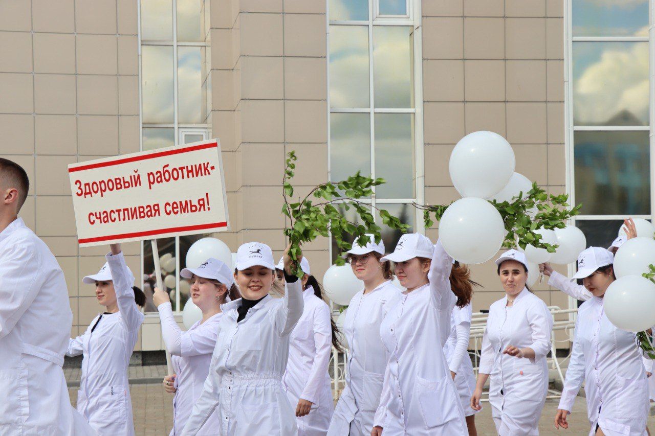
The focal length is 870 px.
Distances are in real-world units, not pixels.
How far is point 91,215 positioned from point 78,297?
412 inches

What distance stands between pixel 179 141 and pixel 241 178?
1870 millimetres

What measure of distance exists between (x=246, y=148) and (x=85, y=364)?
8687mm

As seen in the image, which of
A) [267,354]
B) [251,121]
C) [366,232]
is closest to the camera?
[366,232]

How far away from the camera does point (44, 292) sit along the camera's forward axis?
167 inches

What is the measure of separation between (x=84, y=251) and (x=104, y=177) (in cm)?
1056

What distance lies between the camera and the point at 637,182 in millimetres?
15500

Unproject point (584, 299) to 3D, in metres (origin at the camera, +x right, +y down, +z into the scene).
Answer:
(2.34, 0.74, 7.92)

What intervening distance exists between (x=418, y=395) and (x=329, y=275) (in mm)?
2945

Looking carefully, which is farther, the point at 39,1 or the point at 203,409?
the point at 39,1

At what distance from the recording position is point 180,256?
15.8 m

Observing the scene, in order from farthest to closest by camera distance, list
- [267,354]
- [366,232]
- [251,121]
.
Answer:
1. [251,121]
2. [267,354]
3. [366,232]

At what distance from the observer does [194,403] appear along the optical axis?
5.72 metres

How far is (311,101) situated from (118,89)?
350cm

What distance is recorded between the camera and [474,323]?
13773mm

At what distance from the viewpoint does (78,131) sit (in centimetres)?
1541

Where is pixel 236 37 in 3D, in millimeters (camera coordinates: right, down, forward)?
(-1611, -3214, 15422)

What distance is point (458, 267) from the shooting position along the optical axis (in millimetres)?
6621

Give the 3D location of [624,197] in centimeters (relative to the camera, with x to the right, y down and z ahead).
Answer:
(529, -36, 1549)

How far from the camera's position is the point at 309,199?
1384cm

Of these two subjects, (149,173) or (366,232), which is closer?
(366,232)

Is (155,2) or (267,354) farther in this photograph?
(155,2)

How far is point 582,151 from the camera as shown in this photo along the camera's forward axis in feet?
50.8
